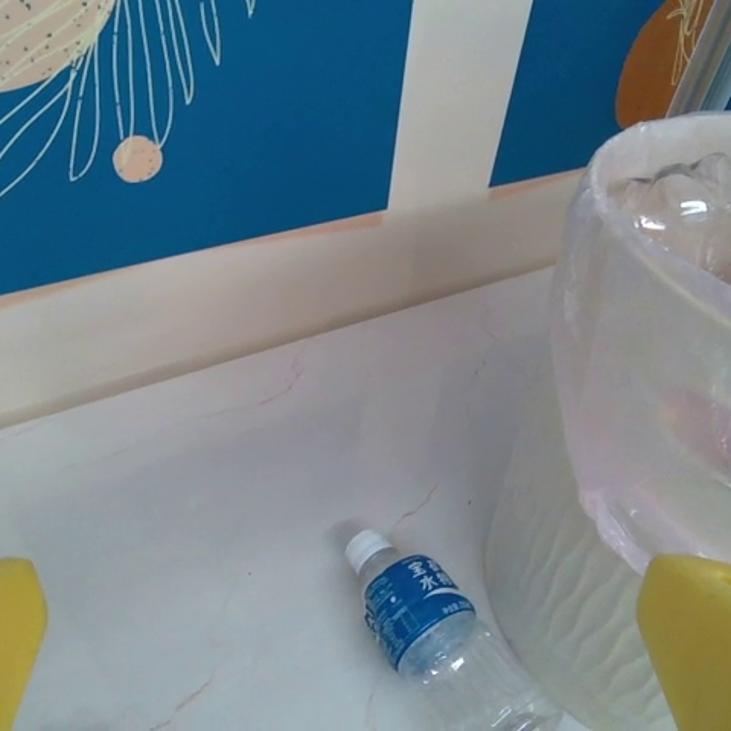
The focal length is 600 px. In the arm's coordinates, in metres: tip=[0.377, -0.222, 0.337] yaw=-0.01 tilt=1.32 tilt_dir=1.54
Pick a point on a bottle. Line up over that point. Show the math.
Bottle: at (433, 638)
Going straight down, the gripper lands: below the image
Gap right in the image ≈ 0.071 m
Gap up in the image ≈ 0.116 m
Image right, in the arm's axes = (cos(yaw), sin(yaw)) = (cos(-0.01), sin(-0.01)) = (1.000, -0.010)
Image up, in the arm's axes = (-sin(yaw), cos(yaw)) = (0.010, 1.000)
Move = gap right * image right + gap up * image up = 0.071 * (1.000, -0.010) + 0.116 * (0.010, 1.000) = (0.072, 0.115) m
New position = tip + move = (0.377, -0.222) + (0.072, 0.115) = (0.449, -0.107) m
Distance to move = sqrt(0.072^2 + 0.115^2) = 0.136 m
Lined up before the move (within 0.02 m)? 0.136 >= 0.02, so no
